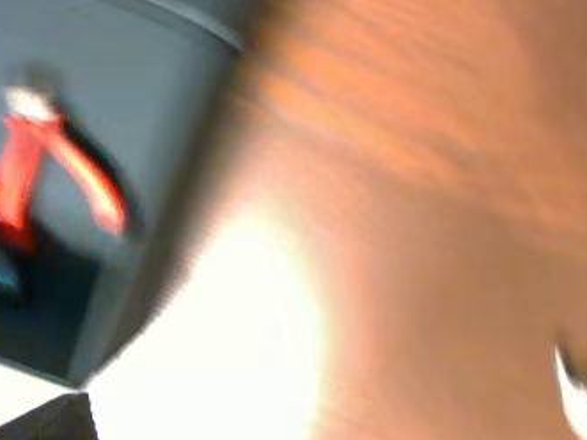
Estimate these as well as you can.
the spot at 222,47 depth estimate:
33.5 cm
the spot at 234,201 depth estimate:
34.8 cm
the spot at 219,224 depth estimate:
35.1 cm
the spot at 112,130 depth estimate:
34.8 cm
